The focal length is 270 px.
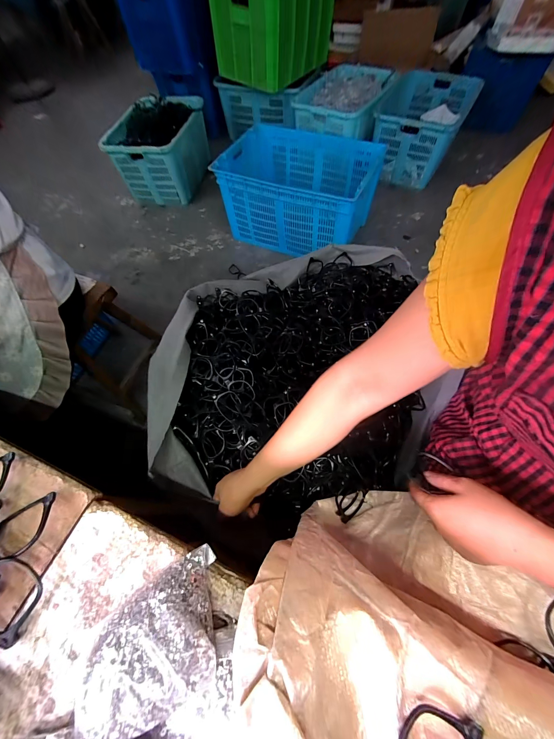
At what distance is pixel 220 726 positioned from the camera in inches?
7.21

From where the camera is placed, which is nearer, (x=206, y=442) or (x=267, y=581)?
(x=267, y=581)

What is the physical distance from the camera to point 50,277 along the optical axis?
2.088 ft

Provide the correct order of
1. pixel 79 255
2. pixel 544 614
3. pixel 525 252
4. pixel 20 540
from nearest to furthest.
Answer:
pixel 525 252
pixel 20 540
pixel 544 614
pixel 79 255

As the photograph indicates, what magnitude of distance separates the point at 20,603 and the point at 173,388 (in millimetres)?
361

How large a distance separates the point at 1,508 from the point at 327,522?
43.7 centimetres

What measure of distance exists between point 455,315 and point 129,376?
1.066 m

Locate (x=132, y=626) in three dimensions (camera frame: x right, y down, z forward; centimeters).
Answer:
(-10.9, 19.4, 20.1)

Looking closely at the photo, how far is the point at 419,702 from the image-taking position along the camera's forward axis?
0.191 meters

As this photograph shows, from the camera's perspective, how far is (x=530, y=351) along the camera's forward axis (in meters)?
0.175

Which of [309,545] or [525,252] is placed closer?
[525,252]

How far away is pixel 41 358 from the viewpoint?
25.16 inches

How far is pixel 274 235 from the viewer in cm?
149.4

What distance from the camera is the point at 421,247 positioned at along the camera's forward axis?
145.3cm

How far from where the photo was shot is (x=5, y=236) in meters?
0.551

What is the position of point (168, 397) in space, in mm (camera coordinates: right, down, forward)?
(-222, 57, 548)

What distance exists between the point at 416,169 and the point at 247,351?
1723 mm

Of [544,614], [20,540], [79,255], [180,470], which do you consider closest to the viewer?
[20,540]

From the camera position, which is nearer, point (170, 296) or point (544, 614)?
point (544, 614)

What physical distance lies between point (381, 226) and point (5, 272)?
5.795ft

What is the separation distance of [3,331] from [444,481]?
85.9cm

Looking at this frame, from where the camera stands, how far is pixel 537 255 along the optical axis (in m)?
0.154

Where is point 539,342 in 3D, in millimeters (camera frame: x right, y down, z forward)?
(167, -17, 170)
